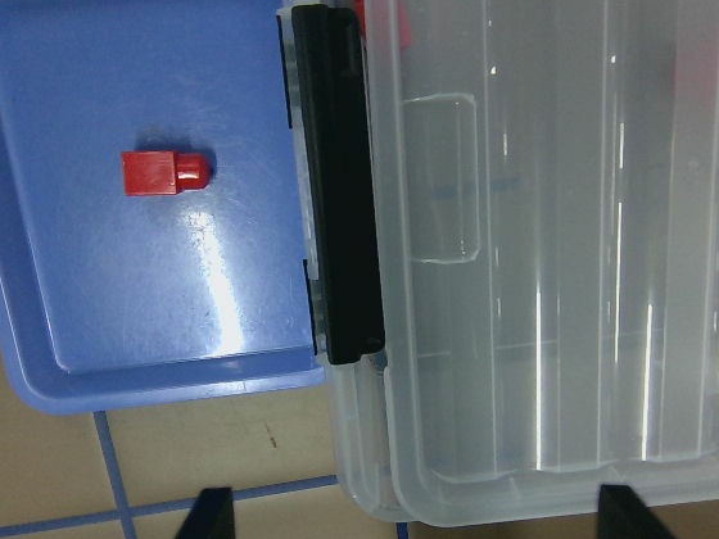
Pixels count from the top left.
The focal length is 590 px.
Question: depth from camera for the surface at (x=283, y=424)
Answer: The depth is 50.8 cm.

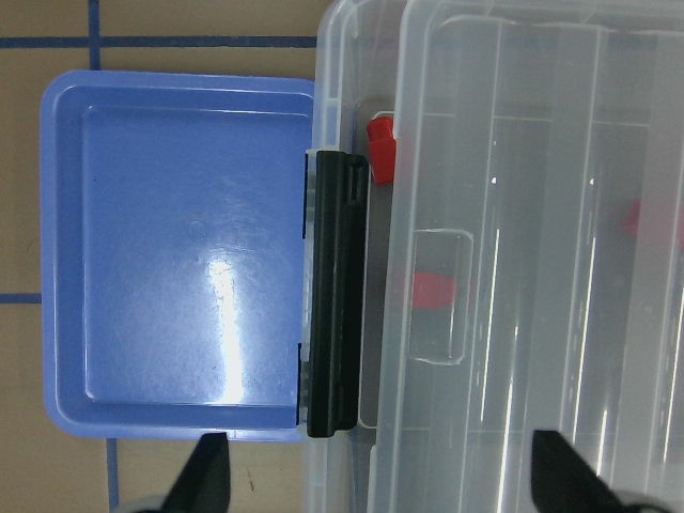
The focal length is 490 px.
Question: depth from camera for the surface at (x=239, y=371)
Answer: The depth is 48.4 cm.

